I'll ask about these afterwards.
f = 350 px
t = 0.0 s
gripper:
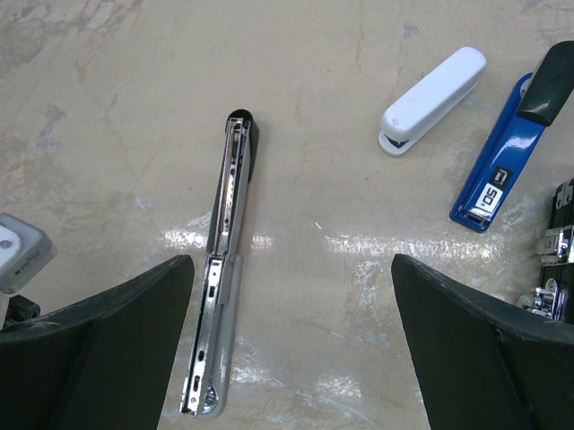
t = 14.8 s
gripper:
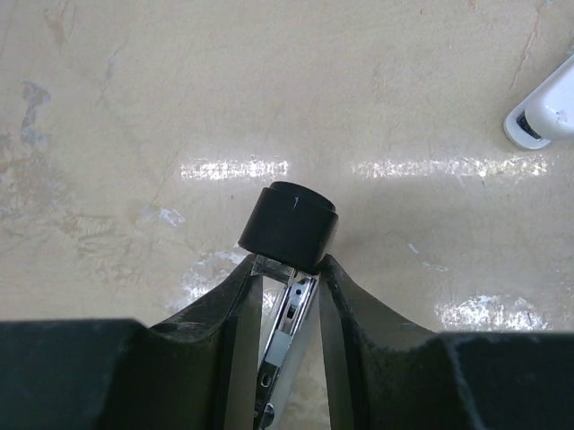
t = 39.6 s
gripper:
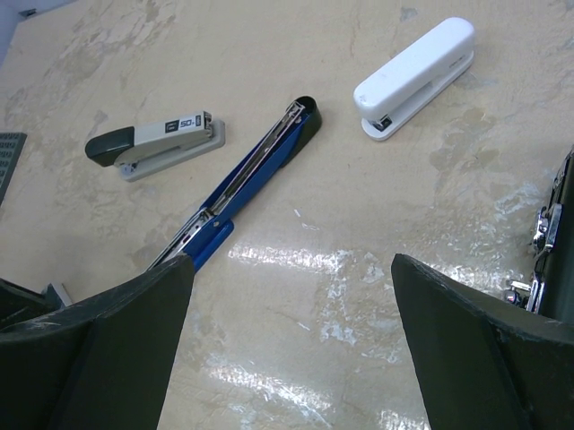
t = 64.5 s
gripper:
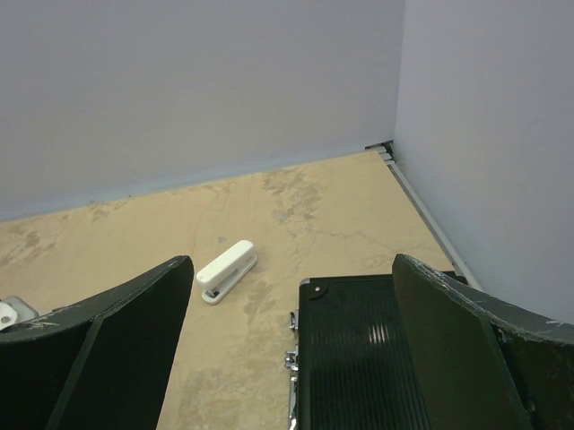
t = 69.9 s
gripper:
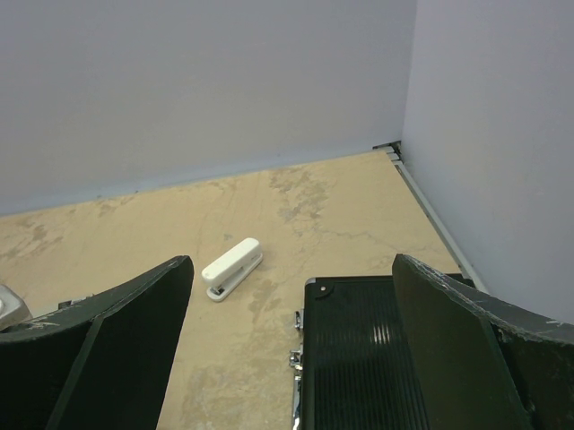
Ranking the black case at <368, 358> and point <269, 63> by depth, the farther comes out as point <269, 63>.
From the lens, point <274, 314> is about forty-eight centimetres away.
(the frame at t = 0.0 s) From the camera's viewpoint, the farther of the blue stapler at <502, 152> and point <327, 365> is point <327, 365>.
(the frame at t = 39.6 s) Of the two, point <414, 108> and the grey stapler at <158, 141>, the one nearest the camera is point <414, 108>.
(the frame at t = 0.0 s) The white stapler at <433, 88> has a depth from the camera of twenty-eight centimetres.
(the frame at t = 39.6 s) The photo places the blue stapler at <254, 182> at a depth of thirty-three centimetres.
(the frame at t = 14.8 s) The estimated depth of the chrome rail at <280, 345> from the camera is sixteen centimetres.
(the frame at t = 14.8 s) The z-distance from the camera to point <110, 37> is twenty-nine centimetres.
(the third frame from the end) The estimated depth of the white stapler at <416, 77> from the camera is twenty-six centimetres.
